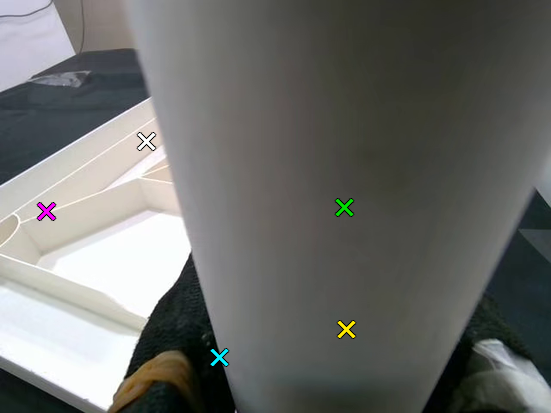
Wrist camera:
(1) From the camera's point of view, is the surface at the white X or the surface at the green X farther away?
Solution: the surface at the white X
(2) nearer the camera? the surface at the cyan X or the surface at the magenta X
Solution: the surface at the cyan X
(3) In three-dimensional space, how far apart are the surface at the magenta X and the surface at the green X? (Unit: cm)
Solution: 30.5 cm
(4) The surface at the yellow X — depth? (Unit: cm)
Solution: 5.7 cm
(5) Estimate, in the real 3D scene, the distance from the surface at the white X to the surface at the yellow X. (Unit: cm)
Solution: 37.2 cm
